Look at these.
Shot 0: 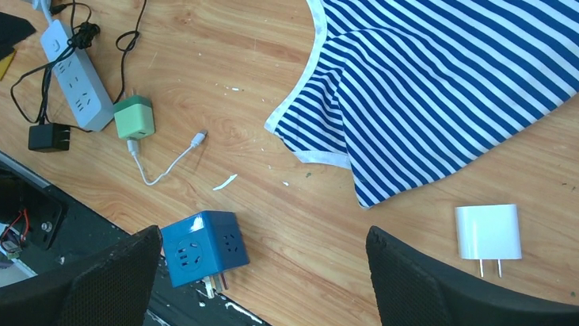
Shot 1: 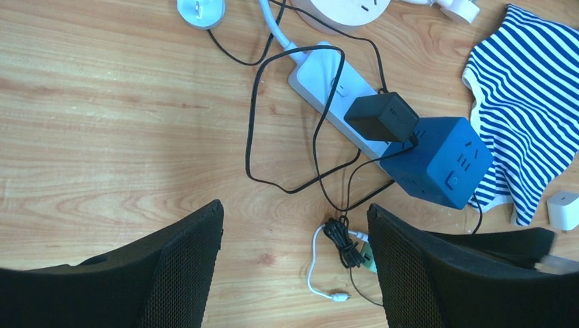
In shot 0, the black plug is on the left.
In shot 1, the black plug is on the right.
